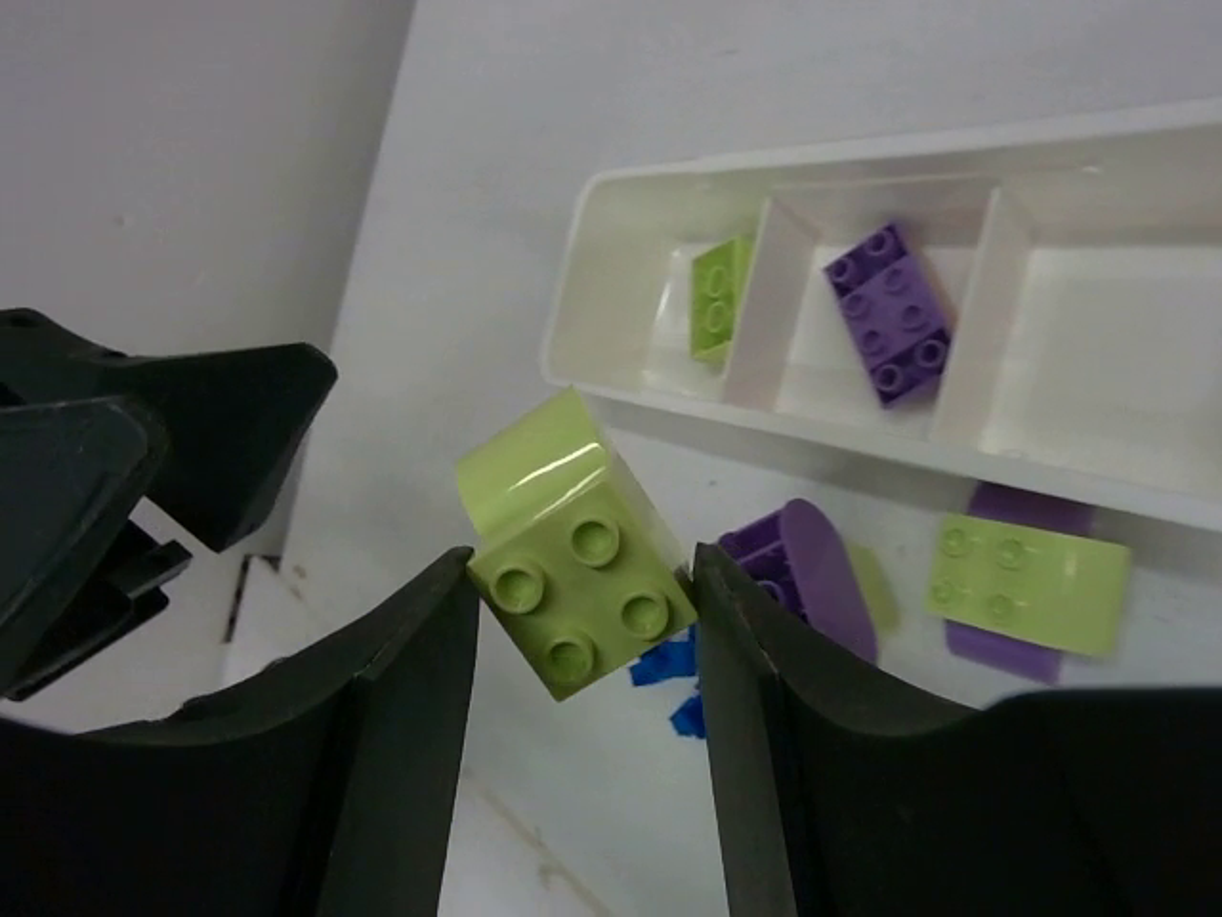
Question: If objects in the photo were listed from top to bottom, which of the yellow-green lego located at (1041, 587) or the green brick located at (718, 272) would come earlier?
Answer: The green brick.

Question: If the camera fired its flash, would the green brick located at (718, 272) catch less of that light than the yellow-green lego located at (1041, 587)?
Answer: Yes.

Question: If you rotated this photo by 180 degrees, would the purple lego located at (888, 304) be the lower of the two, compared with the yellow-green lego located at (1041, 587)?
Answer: Yes.

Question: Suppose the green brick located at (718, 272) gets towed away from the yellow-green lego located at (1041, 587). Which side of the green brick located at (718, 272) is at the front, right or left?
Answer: Left.

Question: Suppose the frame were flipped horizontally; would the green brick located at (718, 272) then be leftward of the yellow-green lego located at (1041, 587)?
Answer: No.

